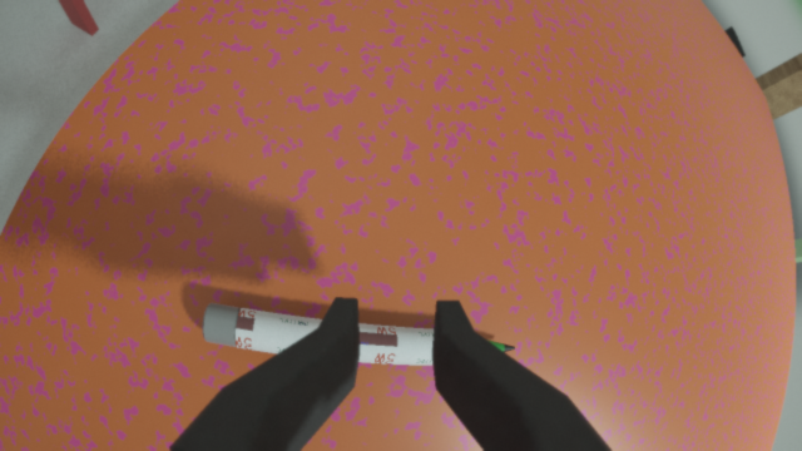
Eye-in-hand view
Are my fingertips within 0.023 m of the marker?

no

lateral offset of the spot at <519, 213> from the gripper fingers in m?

I'd say 0.070 m right.

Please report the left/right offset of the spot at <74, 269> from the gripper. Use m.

Estimate: 0.162 m left.

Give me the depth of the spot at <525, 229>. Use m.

About 0.190 m from the camera.

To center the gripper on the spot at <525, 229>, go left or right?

Right, that's it.

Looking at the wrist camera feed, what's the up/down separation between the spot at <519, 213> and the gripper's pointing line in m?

Shift 0.016 m up to line up.

